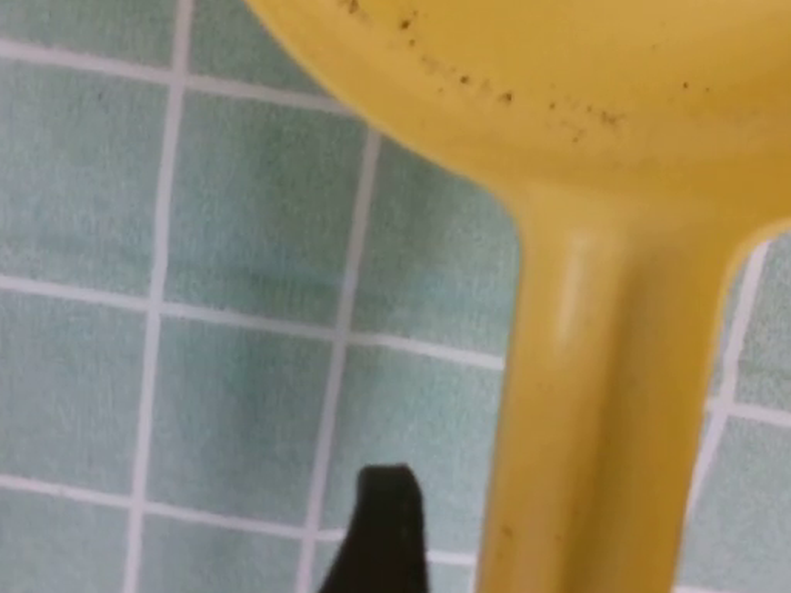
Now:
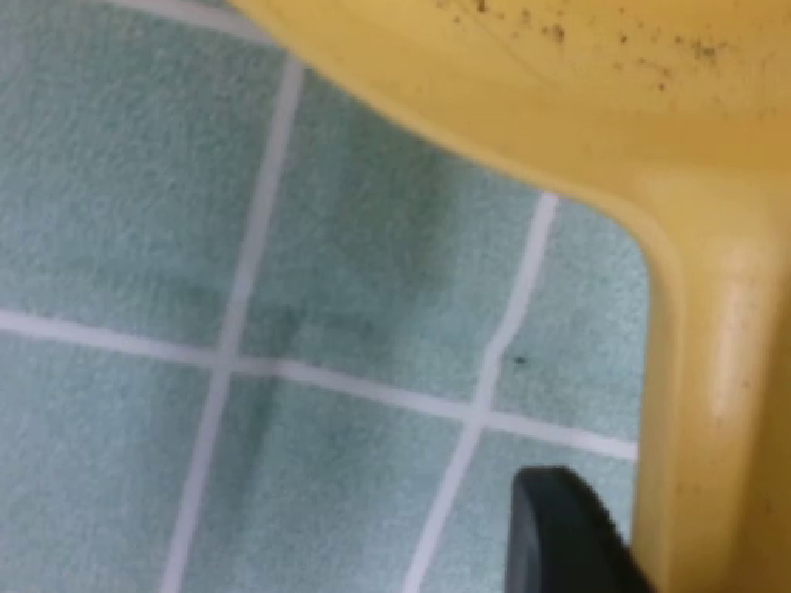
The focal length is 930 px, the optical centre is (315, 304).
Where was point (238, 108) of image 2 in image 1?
[338, 160]
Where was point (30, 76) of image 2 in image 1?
[205, 150]
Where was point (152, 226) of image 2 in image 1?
[285, 243]
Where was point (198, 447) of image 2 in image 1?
[324, 399]
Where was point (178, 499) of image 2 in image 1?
[312, 439]
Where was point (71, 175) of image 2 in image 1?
[232, 212]
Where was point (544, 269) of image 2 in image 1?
hidden
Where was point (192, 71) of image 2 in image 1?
[307, 138]
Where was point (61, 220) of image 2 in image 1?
[226, 242]
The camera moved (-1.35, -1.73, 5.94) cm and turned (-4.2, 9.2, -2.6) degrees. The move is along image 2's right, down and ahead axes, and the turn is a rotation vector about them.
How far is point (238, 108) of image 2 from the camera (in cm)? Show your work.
In image 1: (338, 160)
Lens distortion: small
With the camera's turn undone = (338, 160) rotated by (4.2, -9.2, 2.6) degrees = (195, 85)
Shift in x = 195 - 238 = -43 px
Pixels from centre = 195 - 315 = -120 px
Depth = (focal length · move right - pixels from centre · move ahead) / shift = (930 · (-1.35) - (-120) · 5.94) / (-43) = (-1255.5 - (-712.8)) / (-43) = -542.7 / (-43) = 12.6 cm
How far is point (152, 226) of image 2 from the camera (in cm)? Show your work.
In image 1: (285, 243)
Lens distortion: small
With the camera's turn undone = (285, 243) rotated by (4.2, -9.2, 2.6) degrees = (137, 167)
Shift in y = 167 - 226 = -59 px
Pixels from centre = 167 - 304 = -137 px
Depth = (focal length · move down - pixels from centre · move ahead) / shift = (930 · (-1.73) - (-137) · 5.94) / (-59) = (-1608.9 - (-813.78)) / (-59) = -795.12 / (-59) = 13.5 cm
